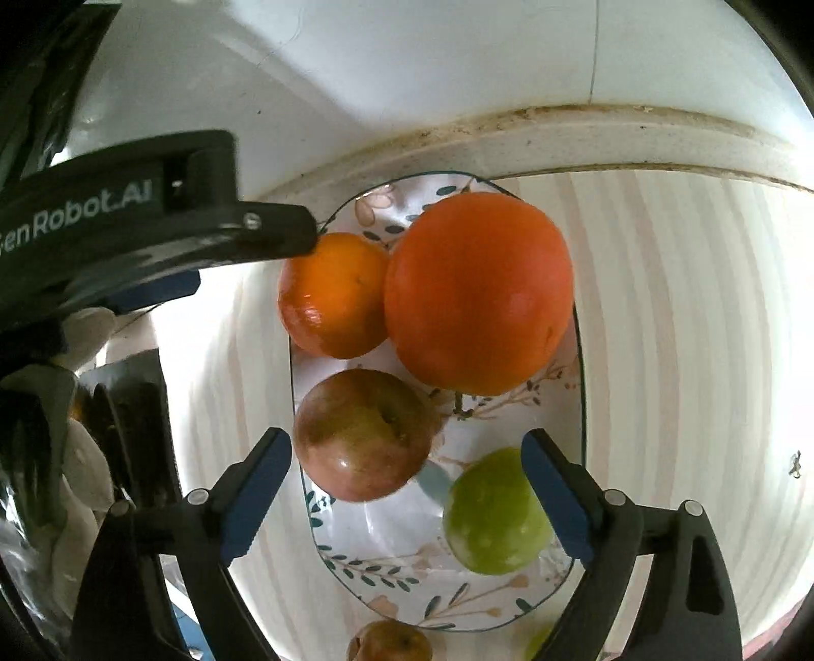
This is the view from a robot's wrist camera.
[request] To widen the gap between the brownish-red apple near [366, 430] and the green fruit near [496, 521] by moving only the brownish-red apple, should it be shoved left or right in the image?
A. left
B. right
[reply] A.
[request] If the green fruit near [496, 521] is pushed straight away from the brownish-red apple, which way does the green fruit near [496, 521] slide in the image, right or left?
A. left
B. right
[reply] B.
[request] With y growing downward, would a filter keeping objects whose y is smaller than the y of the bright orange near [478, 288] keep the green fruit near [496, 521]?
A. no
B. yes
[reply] A.
